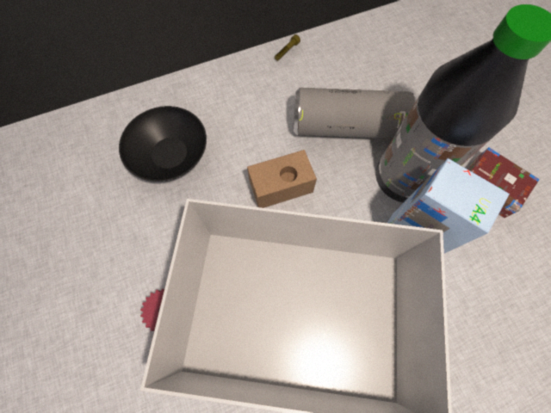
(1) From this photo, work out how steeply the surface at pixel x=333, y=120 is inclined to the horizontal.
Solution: ~55°
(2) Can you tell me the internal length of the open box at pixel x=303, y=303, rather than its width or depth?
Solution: ~200 millimeters
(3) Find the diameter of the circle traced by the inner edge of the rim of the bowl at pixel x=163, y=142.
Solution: ~94 millimeters
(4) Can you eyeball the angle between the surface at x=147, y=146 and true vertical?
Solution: ~57°
